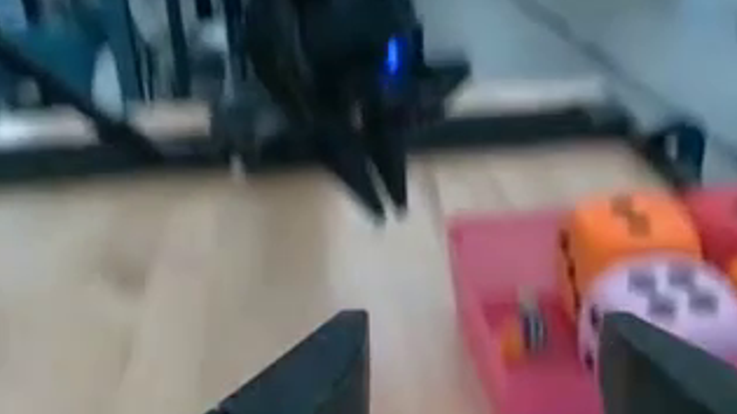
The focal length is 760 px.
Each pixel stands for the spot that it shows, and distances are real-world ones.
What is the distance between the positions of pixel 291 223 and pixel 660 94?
297.4 cm

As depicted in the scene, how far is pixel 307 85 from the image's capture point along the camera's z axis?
1.571ft

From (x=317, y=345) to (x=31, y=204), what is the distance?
71.8 cm

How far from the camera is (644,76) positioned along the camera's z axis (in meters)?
3.489

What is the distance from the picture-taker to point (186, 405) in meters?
0.488

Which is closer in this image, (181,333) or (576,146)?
(181,333)

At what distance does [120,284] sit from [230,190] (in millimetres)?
170

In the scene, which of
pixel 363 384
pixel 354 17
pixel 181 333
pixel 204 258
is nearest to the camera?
pixel 363 384

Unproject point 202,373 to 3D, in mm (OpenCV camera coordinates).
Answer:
(-110, 111, 515)

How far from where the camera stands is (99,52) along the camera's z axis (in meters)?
2.134

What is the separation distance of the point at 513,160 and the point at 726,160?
88.86 inches

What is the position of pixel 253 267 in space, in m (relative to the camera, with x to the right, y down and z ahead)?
(-0.092, 0.050, 0.628)

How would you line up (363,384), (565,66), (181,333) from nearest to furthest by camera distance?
(363,384), (181,333), (565,66)

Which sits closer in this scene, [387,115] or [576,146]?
[387,115]

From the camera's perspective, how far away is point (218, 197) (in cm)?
73.9

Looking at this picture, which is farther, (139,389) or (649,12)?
(649,12)

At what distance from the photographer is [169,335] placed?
0.553 meters

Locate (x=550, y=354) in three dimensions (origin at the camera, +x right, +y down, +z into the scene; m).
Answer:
(0.127, 0.102, 0.514)

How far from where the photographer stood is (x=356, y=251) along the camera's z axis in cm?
64.8

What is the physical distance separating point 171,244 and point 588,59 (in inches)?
129.75

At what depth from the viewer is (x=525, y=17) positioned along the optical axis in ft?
13.796

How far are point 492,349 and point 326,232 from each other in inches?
10.01

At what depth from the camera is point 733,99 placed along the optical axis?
10.681 ft
